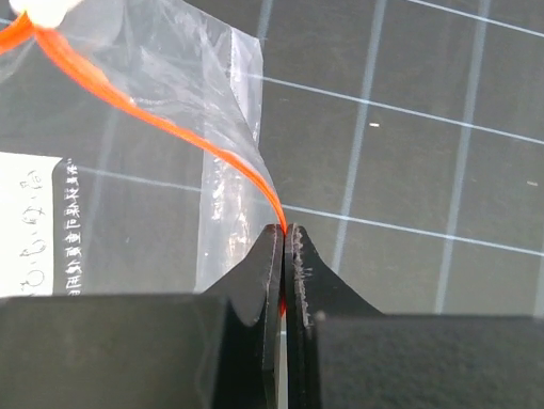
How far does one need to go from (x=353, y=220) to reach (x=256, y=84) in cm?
14.9

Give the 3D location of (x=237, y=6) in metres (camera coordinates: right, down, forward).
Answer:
(-0.031, -0.177, 0.367)

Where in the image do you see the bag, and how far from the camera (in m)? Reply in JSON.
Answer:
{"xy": [162, 219], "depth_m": 0.361}

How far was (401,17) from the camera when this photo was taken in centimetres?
38.3

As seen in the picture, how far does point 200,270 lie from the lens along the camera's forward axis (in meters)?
0.362

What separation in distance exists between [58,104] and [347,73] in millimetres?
252

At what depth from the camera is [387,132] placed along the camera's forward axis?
0.380 meters

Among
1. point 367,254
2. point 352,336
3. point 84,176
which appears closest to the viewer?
point 352,336

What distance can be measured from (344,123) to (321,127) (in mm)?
21

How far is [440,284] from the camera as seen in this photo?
384 millimetres

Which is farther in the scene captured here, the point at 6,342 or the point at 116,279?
the point at 116,279

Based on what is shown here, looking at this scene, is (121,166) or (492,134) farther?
(492,134)

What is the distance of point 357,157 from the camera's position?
0.377 metres

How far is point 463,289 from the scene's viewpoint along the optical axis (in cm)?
38.7

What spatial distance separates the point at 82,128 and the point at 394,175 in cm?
27.5

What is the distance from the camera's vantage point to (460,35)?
389mm

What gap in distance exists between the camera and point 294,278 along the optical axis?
0.319 ft

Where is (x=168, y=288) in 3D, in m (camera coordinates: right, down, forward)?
(-0.088, 0.071, 0.362)

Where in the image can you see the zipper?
(162, 123)
